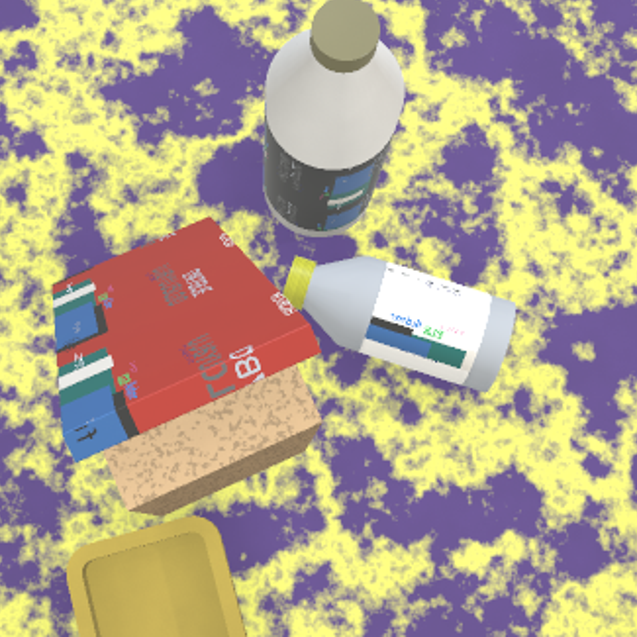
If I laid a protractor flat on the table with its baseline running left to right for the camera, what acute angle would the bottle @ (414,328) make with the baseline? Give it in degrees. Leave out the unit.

18

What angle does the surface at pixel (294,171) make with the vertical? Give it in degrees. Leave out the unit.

0

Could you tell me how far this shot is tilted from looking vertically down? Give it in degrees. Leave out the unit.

11

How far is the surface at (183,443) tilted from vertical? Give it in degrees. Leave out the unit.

90

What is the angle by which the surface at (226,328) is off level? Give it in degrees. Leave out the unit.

62

